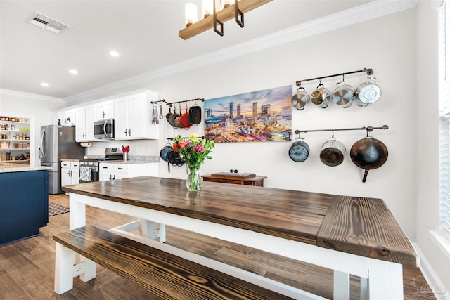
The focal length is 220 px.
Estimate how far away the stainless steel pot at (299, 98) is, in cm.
282.2
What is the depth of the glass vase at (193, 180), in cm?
158.1
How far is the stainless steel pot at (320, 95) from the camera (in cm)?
270.7
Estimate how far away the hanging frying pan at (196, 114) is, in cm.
385.9
